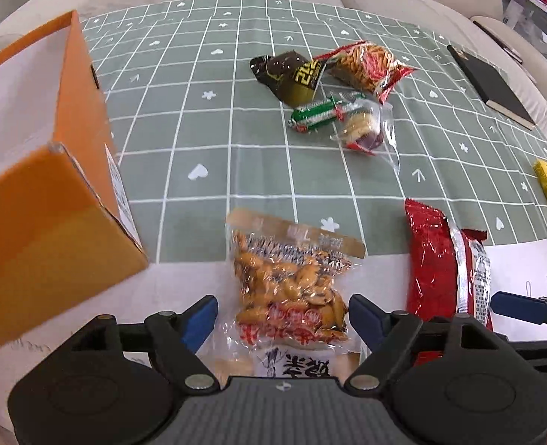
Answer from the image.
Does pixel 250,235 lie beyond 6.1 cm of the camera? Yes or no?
Yes.

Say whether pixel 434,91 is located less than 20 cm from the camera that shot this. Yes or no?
No.

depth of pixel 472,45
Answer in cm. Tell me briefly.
In this image, the depth of pixel 472,45 is roughly 48.4 cm.

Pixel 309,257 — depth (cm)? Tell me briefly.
Relative to the camera, pixel 309,257 sits at a depth of 14.4 cm.

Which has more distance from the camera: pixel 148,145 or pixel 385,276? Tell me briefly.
Between pixel 385,276 and pixel 148,145, the more distant from the lens is pixel 148,145.

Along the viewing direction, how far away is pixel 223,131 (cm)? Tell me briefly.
In this image, the depth of pixel 223,131 is roughly 23.0 cm.

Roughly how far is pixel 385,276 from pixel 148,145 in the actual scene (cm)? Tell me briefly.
From pixel 385,276 to pixel 148,145 it is 21.4 cm.

